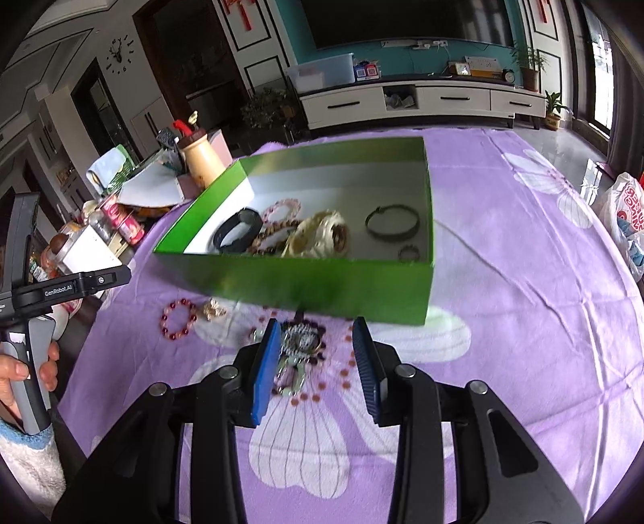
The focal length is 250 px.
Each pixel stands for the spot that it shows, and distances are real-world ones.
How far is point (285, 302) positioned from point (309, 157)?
0.21 m

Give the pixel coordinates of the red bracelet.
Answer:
(179, 318)

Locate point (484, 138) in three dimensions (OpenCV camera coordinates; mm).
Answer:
(335, -247, 370)

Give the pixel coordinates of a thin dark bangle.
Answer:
(392, 222)

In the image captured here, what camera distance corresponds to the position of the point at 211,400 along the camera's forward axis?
60 millimetres

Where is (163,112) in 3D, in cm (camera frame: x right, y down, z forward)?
(-167.2, -160.6, 191.7)

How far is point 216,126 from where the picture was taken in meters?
2.84

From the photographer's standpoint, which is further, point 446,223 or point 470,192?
point 470,192

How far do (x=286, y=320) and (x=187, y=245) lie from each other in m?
0.17

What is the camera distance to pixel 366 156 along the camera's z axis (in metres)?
0.29

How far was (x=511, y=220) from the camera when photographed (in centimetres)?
22.0

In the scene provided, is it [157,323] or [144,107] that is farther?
[144,107]

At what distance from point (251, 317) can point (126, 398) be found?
7.66 inches

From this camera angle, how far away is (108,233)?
44.4 centimetres

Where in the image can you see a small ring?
(409, 253)

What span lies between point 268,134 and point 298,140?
0.32 m

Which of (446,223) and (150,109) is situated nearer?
(446,223)

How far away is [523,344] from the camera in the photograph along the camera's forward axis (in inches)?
5.38

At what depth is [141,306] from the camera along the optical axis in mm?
290

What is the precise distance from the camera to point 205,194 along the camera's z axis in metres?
0.30
